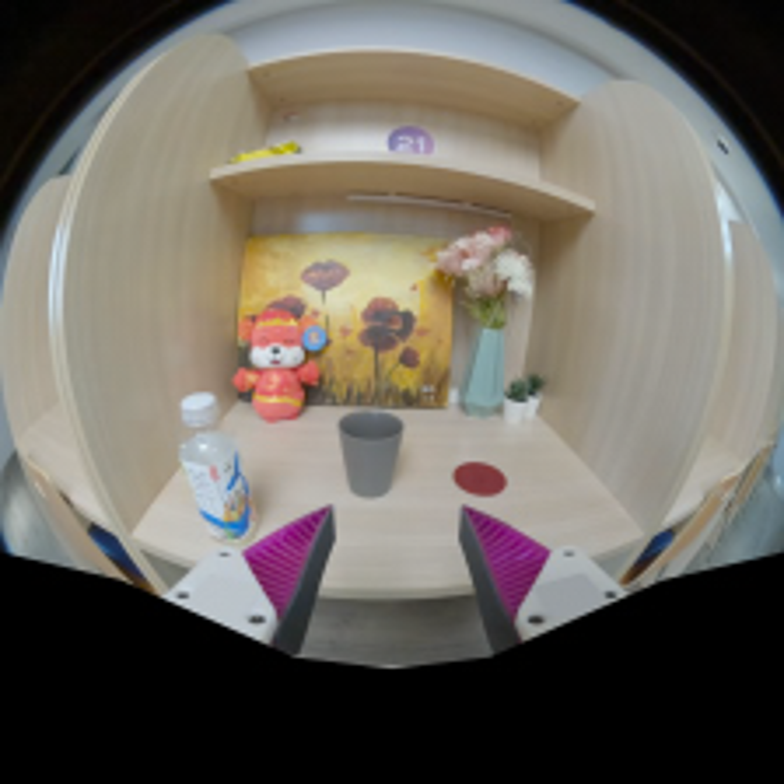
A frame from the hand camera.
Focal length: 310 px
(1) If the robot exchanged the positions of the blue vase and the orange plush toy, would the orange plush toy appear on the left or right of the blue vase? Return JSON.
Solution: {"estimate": "right"}
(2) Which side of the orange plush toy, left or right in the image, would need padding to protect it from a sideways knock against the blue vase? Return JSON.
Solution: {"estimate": "right"}
